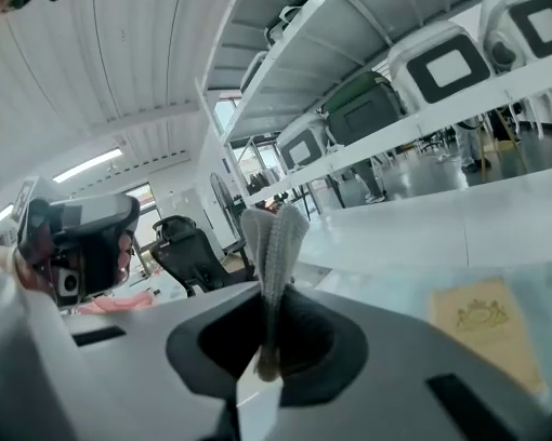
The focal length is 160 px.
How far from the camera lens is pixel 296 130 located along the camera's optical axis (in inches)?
27.06

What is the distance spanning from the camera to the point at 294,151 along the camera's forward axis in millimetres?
758

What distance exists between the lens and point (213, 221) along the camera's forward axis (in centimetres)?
356.9

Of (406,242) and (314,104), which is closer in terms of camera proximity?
(406,242)

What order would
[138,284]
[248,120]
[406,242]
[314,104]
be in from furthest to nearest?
1. [138,284]
2. [314,104]
3. [248,120]
4. [406,242]

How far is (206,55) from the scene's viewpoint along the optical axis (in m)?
1.307

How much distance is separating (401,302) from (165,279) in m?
3.895

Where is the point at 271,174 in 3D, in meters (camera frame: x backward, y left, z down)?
(-4.615, 0.139, -1.346)

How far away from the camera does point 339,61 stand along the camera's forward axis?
52.5cm

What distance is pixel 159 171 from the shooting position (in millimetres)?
3215

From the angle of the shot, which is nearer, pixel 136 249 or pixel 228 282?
pixel 228 282

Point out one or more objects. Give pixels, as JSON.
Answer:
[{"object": "pale knitted cloth", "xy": [274, 240]}]

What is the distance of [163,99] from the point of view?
1688mm

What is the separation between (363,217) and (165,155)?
421.2cm

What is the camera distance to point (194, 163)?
369.0 centimetres

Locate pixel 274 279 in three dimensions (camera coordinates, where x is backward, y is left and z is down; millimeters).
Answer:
(-94, 1, 35)

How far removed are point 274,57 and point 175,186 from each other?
379.2 centimetres

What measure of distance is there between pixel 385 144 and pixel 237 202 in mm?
1483
